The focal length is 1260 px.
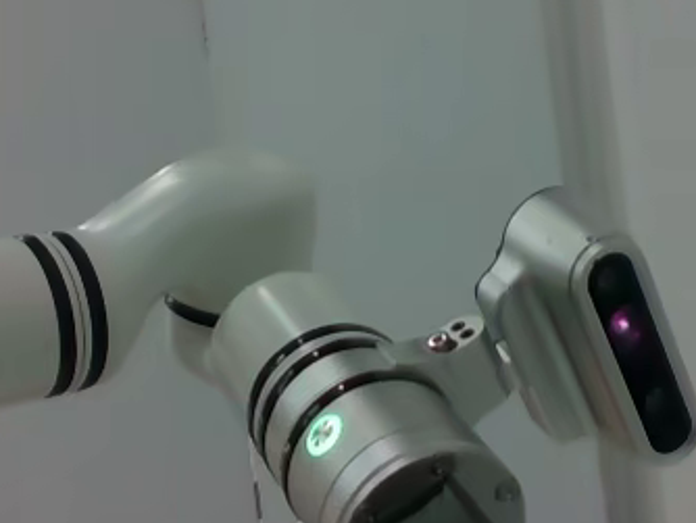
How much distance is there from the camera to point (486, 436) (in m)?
1.29

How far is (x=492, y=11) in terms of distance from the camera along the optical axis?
1.32m

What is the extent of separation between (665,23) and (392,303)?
0.42 metres

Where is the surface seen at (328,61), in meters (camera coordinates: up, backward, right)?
(0.213, -1.348, -0.021)

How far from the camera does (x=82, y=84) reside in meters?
1.38

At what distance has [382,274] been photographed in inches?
52.11

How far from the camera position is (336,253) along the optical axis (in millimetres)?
1334

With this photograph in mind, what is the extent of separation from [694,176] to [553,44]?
0.34 m

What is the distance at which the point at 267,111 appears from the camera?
1.36 m

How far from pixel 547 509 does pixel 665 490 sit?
142 mm

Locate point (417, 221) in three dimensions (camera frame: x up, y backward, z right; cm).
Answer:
(4.2, -131.9, 7.3)

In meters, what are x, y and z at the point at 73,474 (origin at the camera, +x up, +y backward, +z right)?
(-0.228, -1.363, -0.292)

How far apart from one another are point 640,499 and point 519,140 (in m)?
0.38

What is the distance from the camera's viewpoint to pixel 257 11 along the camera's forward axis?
136.7 centimetres

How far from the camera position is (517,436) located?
1.28 m

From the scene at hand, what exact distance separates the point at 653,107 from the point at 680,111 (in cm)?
6.9

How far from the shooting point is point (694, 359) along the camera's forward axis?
1058 millimetres

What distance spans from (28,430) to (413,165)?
0.50 meters
